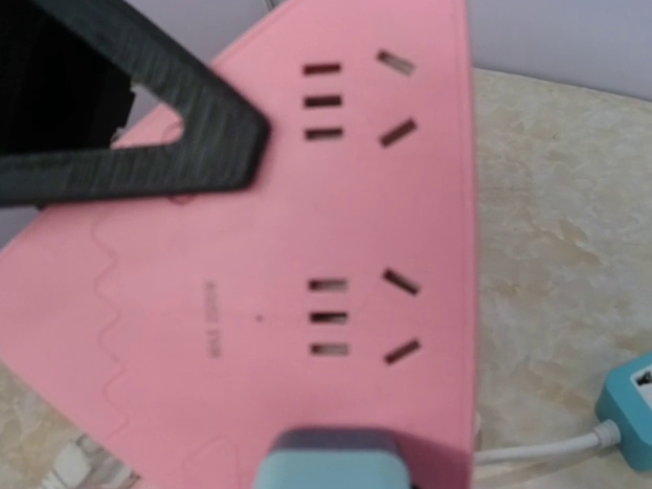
Measured in 3D, the distance from the point at (606, 168) to the point at (484, 371) is 21.8 centimeters.
From the lens, the point at (269, 212) is about 10.1 centimeters away.
Between the point at (465, 346) and the point at (636, 202), the object deeper in the scene is the point at (636, 202).
Relative to the camera, the point at (98, 38) sits at a depth of 9.3 centimeters.
The camera is separated from the point at (347, 328) by 10.1 centimeters.
As the crow flies, the point at (347, 328) to the point at (465, 346) is 2.3 centimeters.
The point at (606, 168) has a depth from the camera of 40.9 centimeters.
